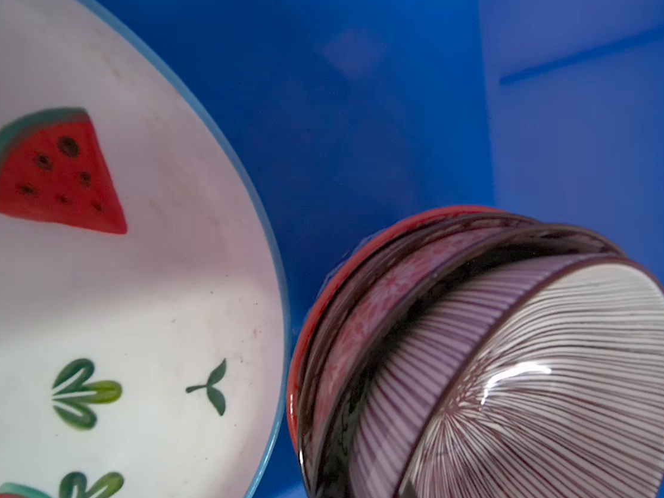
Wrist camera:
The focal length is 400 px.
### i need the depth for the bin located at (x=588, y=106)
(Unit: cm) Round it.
15 centimeters

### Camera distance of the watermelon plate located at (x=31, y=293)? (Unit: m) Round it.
0.12 meters

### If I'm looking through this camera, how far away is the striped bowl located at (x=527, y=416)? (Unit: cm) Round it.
13 centimeters

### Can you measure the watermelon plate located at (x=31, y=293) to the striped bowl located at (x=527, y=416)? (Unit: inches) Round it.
6 inches

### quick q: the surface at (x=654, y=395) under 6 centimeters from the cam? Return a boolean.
False

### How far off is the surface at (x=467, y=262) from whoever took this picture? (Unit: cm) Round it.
9 centimeters

